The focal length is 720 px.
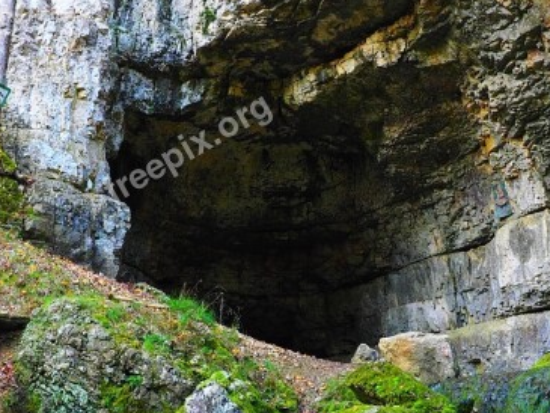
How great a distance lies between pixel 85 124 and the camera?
17256 mm

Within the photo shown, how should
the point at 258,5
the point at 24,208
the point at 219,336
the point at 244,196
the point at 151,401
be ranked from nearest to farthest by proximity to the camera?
1. the point at 151,401
2. the point at 219,336
3. the point at 24,208
4. the point at 258,5
5. the point at 244,196

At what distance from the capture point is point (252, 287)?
79.1 ft

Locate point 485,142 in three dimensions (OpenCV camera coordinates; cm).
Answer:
(501, -153, 1760)

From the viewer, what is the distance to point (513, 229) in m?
17.4

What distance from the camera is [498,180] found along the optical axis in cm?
1780

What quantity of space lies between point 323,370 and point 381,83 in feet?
25.5

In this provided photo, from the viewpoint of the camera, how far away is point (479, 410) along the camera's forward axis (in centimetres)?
965

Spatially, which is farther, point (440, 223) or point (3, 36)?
point (440, 223)

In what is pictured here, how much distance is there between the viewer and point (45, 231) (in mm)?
14310

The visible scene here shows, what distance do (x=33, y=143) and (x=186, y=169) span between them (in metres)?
5.56

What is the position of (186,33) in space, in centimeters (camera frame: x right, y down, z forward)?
(-231, -445, 1842)

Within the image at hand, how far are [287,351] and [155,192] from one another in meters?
9.18

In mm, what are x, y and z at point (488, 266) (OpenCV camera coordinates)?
(5176, 1446, 17957)

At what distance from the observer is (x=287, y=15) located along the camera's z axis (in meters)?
16.8

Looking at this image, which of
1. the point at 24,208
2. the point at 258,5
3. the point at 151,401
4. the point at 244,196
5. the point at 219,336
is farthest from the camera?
the point at 244,196

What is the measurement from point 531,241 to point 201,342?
9.48 m

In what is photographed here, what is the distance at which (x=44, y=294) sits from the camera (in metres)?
10.5

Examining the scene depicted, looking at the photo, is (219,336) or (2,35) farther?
(2,35)

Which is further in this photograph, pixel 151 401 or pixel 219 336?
pixel 219 336

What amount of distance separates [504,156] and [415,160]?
8.17ft

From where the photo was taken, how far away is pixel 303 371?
12.4 m

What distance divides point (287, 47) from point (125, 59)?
429 centimetres
